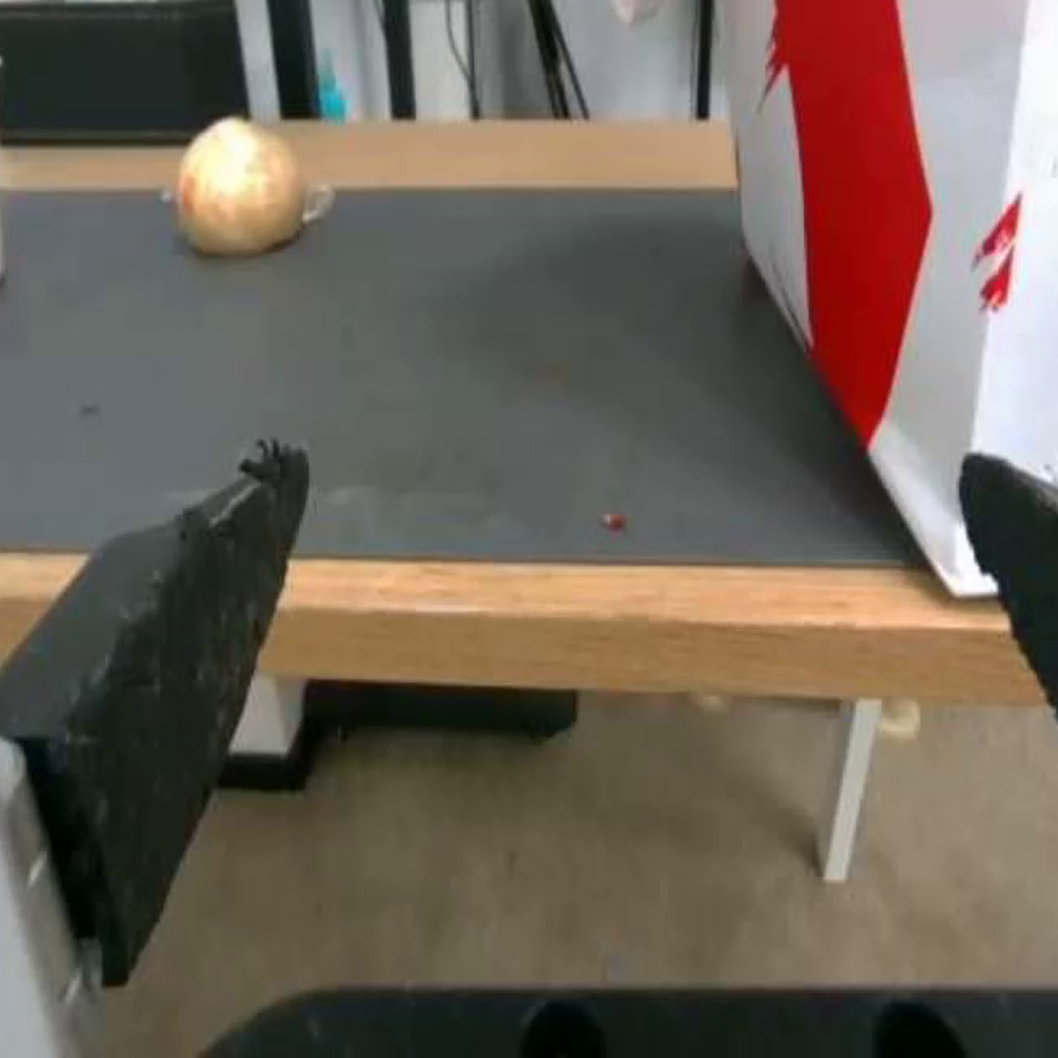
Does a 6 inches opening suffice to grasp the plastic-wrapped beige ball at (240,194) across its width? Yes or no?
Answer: Yes
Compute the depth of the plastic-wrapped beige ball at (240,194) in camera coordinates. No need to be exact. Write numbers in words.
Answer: Nineteen inches
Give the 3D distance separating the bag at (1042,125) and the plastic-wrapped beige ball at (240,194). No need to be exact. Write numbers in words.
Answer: Seventeen inches
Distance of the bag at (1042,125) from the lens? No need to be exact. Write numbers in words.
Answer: Eight inches
